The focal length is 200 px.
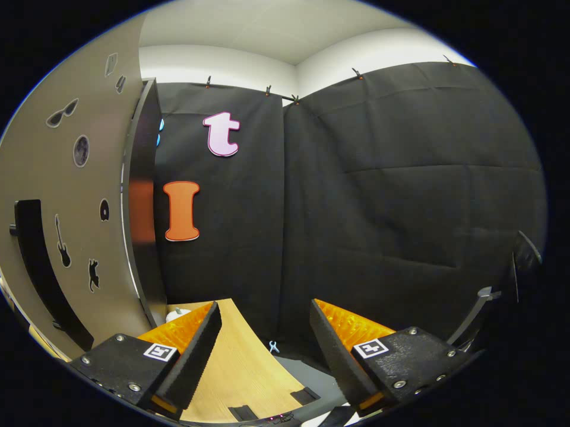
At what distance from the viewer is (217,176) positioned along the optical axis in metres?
0.814

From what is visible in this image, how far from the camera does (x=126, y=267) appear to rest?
27.1cm

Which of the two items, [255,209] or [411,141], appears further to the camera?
[255,209]

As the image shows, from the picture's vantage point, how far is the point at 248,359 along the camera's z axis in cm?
43.4

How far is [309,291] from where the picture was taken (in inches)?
35.45

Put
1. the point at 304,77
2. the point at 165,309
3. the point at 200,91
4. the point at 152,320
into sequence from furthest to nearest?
the point at 304,77 → the point at 200,91 → the point at 165,309 → the point at 152,320

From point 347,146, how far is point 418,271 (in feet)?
2.041

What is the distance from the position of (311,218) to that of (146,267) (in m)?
0.739

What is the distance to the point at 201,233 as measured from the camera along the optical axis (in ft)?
2.617

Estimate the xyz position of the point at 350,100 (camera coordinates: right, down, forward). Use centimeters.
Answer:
(31.8, -58.3, 69.1)

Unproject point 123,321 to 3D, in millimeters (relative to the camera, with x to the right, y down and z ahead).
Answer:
(-285, 224, 194)

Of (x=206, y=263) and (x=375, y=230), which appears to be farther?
(x=206, y=263)

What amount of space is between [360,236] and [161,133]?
3.203 ft

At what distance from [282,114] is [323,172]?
1.609 feet

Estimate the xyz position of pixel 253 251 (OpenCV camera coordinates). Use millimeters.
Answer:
(-157, 218, 941)

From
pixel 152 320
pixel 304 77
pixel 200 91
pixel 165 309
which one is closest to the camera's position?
pixel 152 320

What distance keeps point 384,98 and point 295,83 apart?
807mm

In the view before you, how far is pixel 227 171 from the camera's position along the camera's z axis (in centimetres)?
83.8

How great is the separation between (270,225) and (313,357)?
94.3cm

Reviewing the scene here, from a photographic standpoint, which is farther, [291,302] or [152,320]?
[291,302]

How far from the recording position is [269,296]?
1.016m

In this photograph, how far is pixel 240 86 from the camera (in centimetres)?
84.6

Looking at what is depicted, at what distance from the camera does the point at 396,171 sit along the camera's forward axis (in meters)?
0.577
